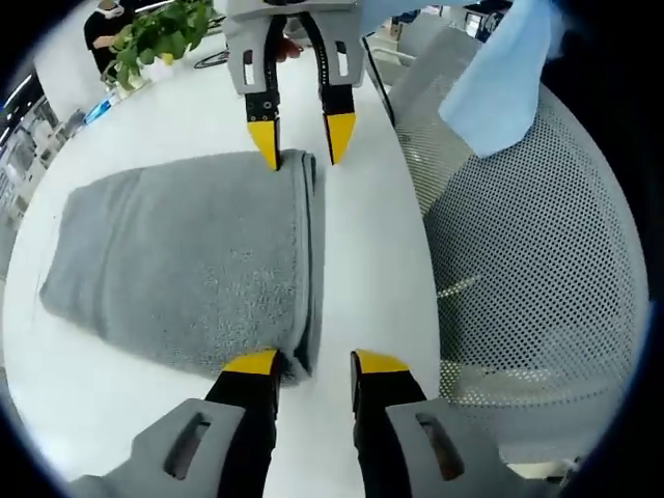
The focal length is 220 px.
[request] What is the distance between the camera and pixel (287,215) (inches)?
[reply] 6.4 inches
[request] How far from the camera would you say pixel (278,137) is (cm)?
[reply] 15.7 centimetres
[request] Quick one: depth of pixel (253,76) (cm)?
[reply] 11.0 centimetres
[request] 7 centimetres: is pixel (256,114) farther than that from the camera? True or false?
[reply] true
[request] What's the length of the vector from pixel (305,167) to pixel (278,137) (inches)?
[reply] 1.4 inches
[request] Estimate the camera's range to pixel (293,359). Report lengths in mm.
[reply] 122 millimetres
